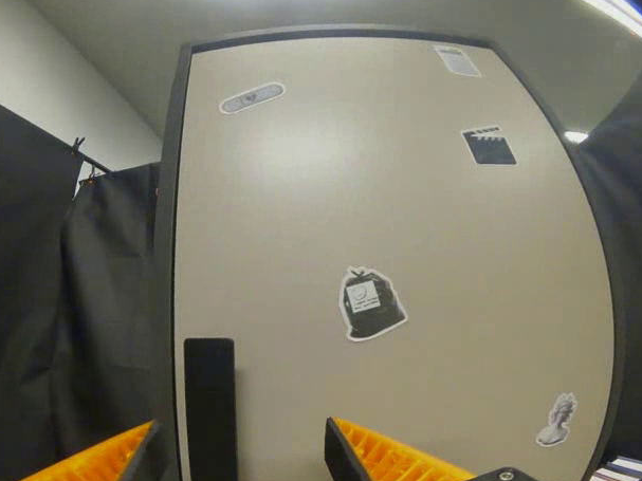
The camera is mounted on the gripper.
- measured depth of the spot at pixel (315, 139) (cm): 27
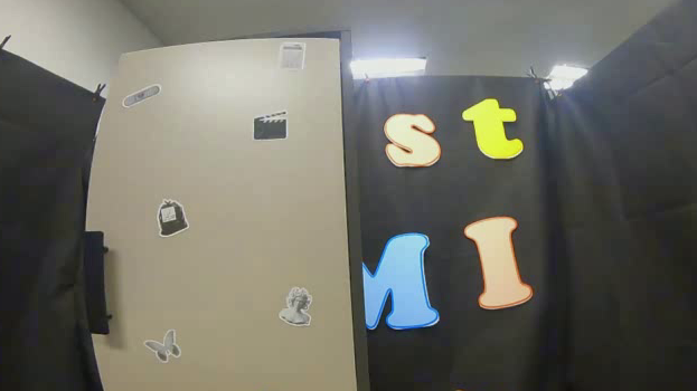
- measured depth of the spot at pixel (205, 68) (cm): 46
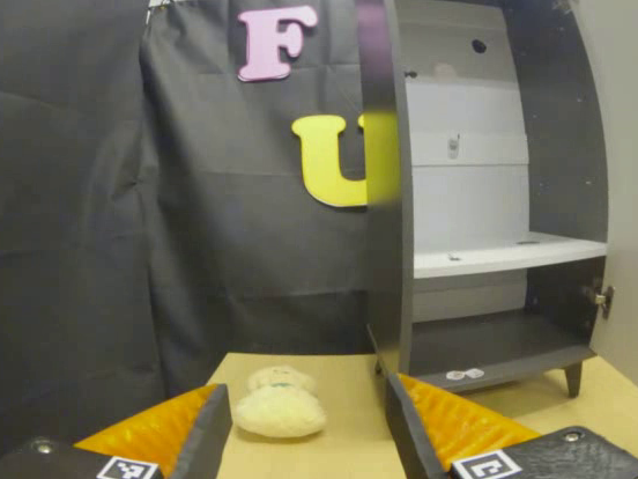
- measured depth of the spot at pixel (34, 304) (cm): 64
